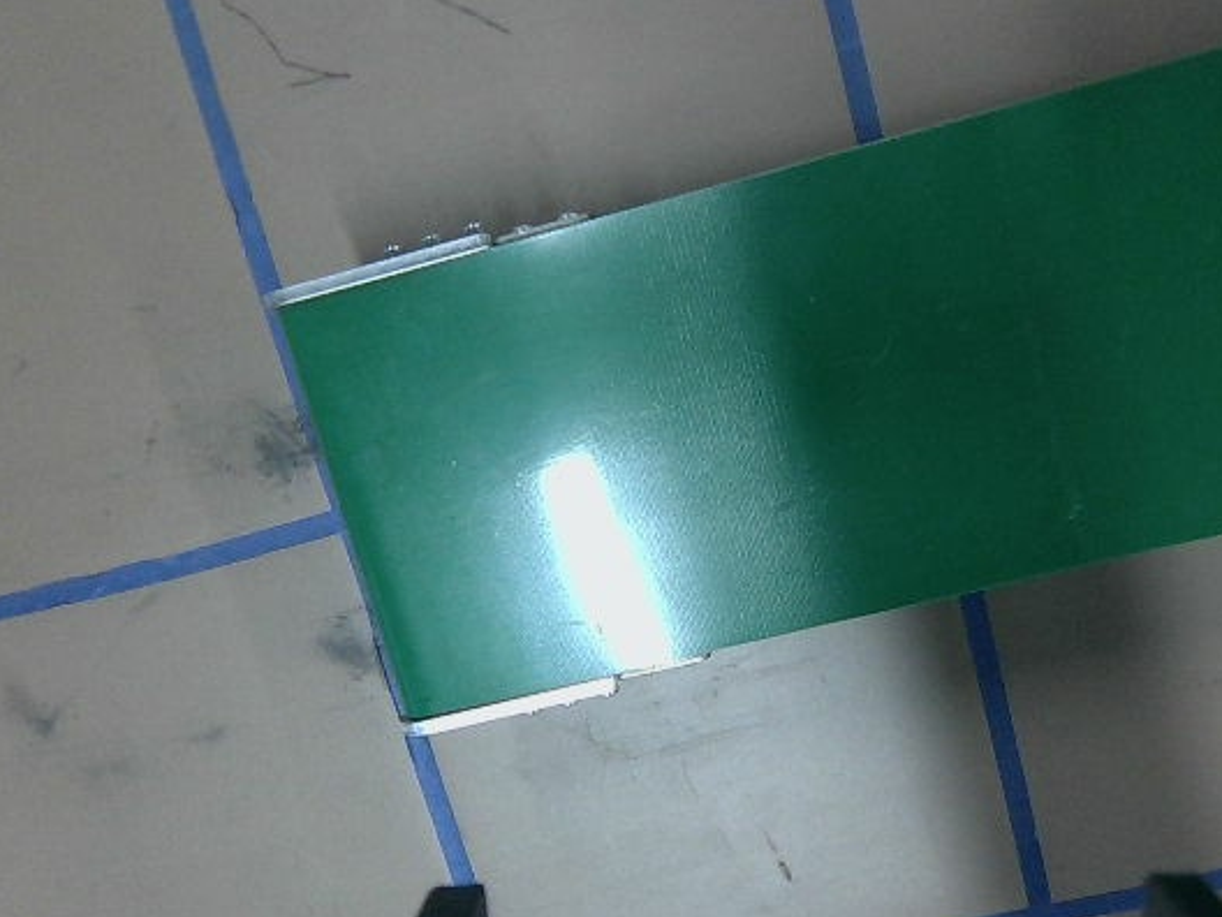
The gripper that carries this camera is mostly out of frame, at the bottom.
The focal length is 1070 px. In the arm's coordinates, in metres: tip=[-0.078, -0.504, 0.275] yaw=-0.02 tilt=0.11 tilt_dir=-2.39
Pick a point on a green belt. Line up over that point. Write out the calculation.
Green belt: at (1130, 313)
Spot straight below the gripper: (808, 578)
Gap right in the image ≈ 0.103 m
Gap up in the image ≈ 0.087 m
Image right, in the arm's axes = (cos(yaw), sin(yaw)) = (cos(-0.02), sin(-0.02)) = (1.000, -0.020)
Image up, in the arm's axes = (-sin(yaw), cos(yaw)) = (0.020, 1.000)
Move = gap right × image right + gap up × image up = 0.103 × (1.000, -0.020) + 0.087 × (0.020, 1.000) = (0.105, 0.085) m
Target = tip + move = (-0.078, -0.504) + (0.105, 0.085) = (0.027, -0.419) m
Distance to move = √(0.105² + 0.085²) = 0.135 m
Lined up to begin with (within 0.02 m)? 0.135 ≥ 0.02, so no
